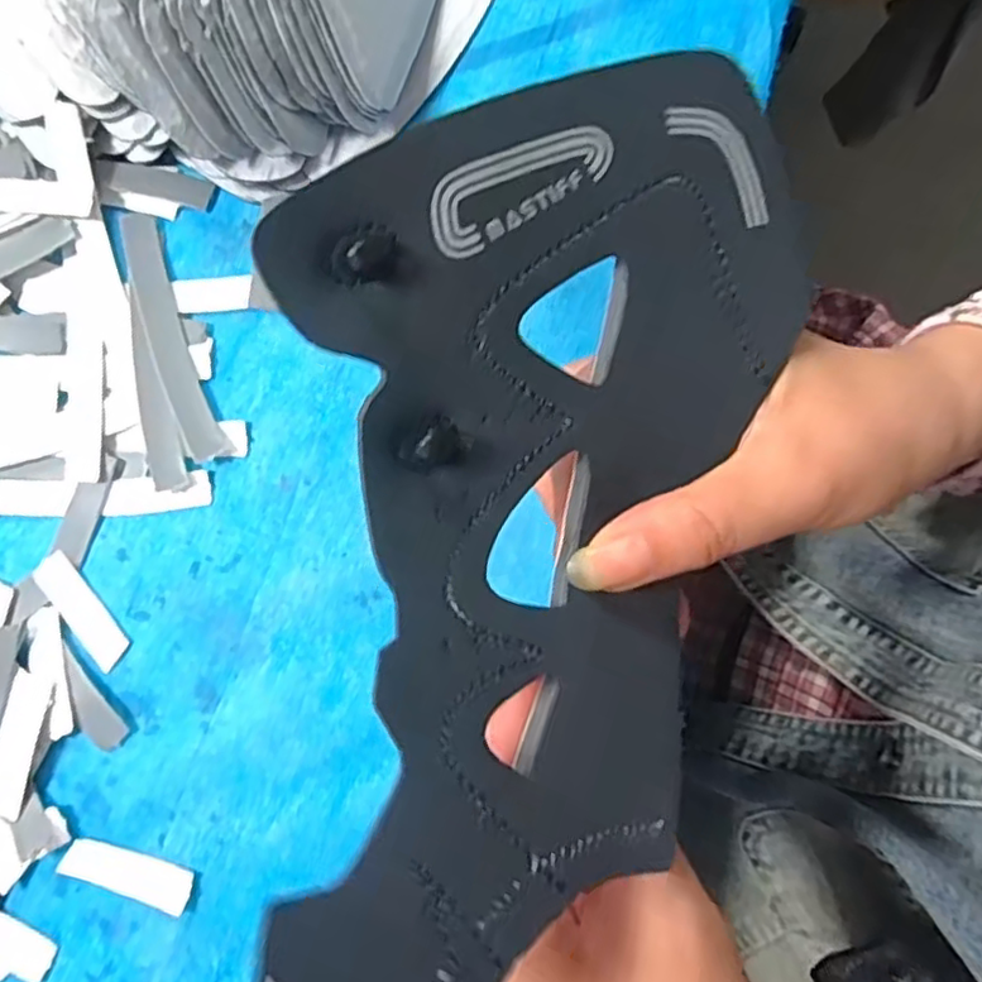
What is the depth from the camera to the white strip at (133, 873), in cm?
25.4
